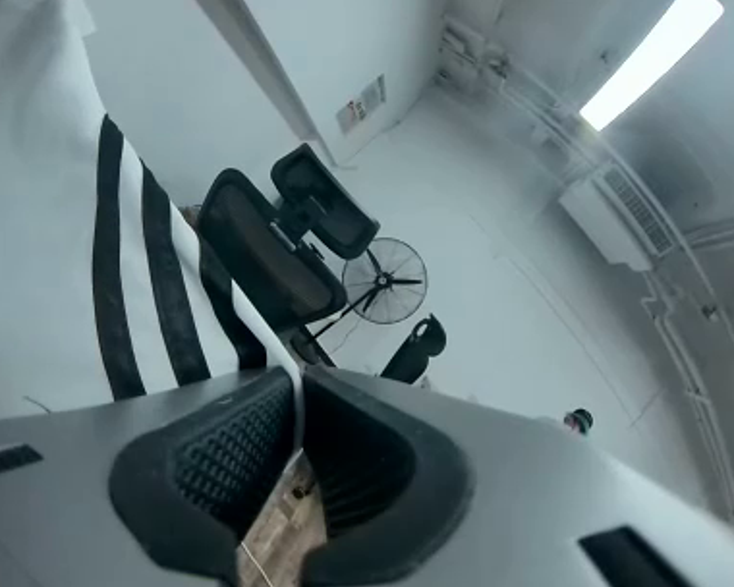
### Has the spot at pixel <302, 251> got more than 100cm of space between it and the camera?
No

